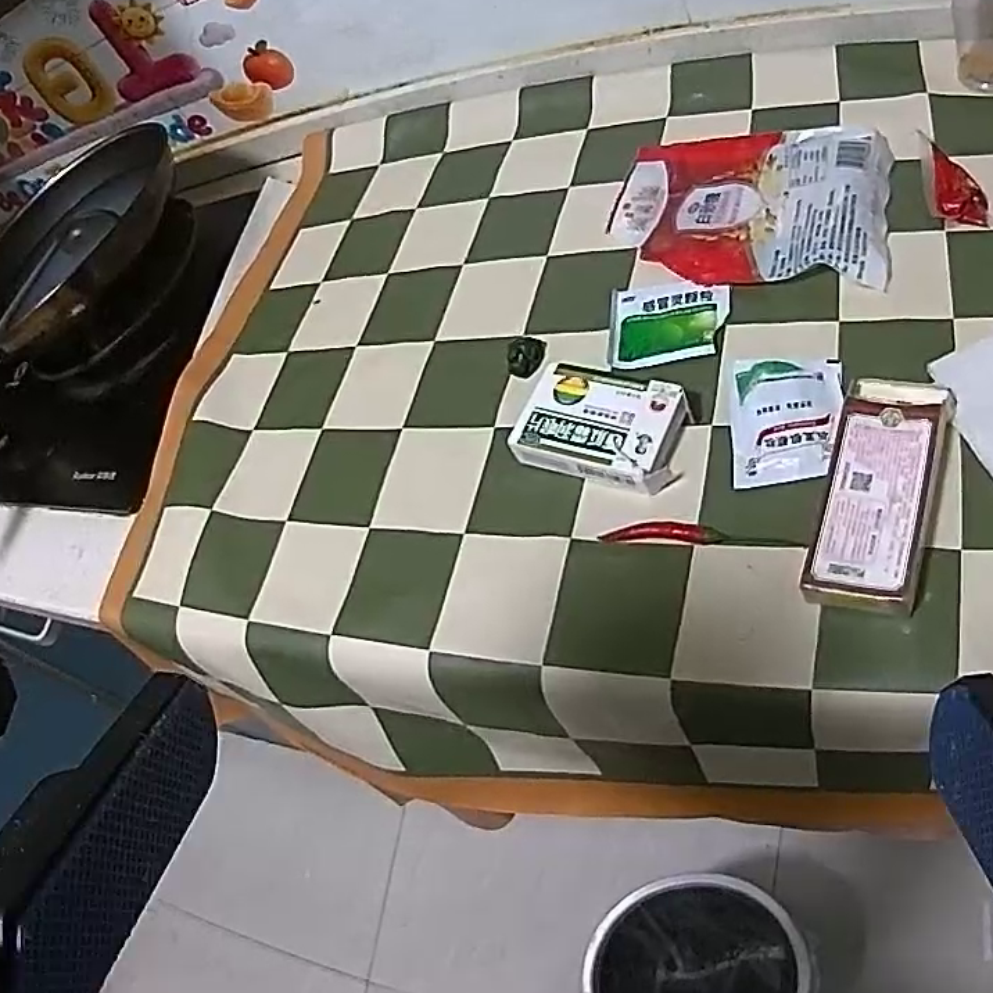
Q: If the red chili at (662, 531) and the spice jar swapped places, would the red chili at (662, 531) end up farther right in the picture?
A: yes
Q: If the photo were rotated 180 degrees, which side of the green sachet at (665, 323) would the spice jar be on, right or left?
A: left
